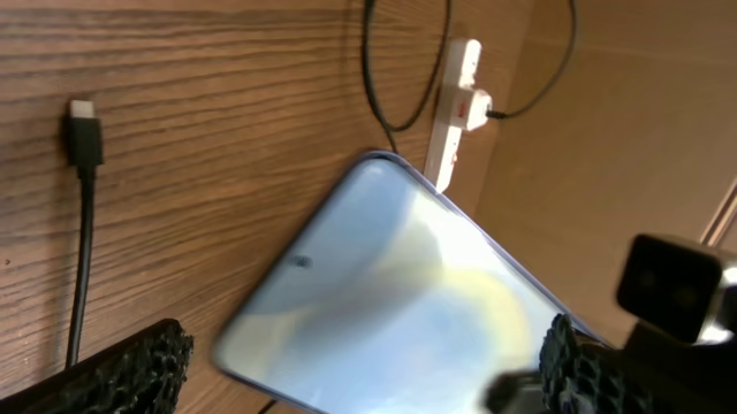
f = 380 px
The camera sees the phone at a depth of 4 in.
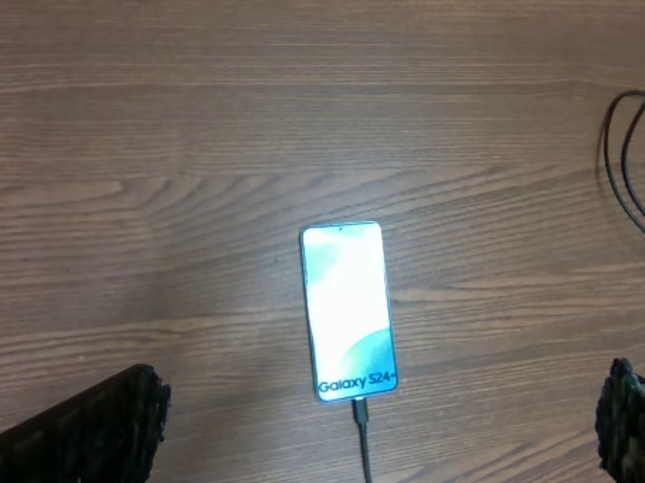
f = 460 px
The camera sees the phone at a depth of 17 in.
